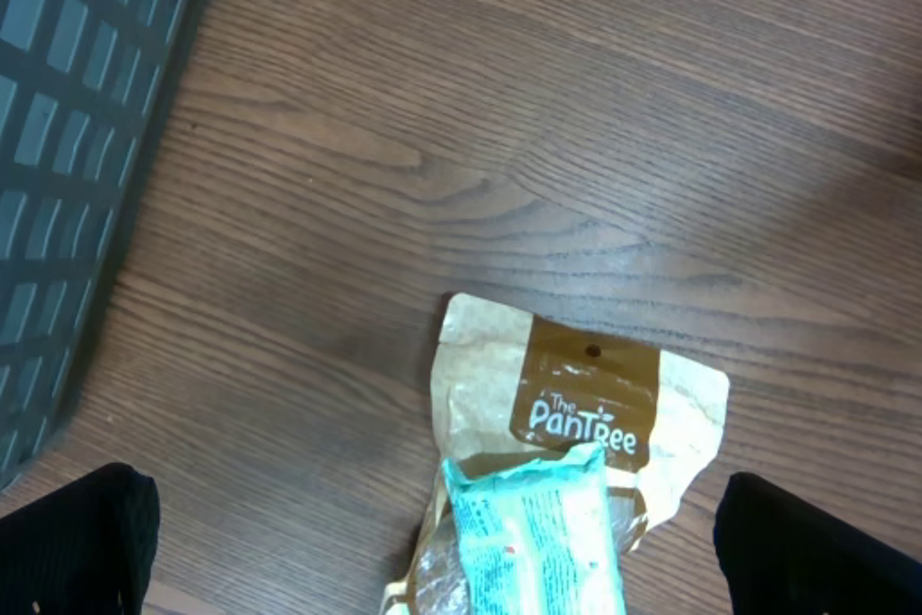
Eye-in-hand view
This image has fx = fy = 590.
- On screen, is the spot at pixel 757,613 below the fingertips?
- yes
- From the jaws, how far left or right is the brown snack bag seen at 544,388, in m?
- right: 0.057 meters
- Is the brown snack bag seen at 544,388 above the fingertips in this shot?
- yes
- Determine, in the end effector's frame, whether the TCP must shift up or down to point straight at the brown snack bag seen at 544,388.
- down
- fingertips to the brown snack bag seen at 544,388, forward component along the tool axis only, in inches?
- 6.5 inches
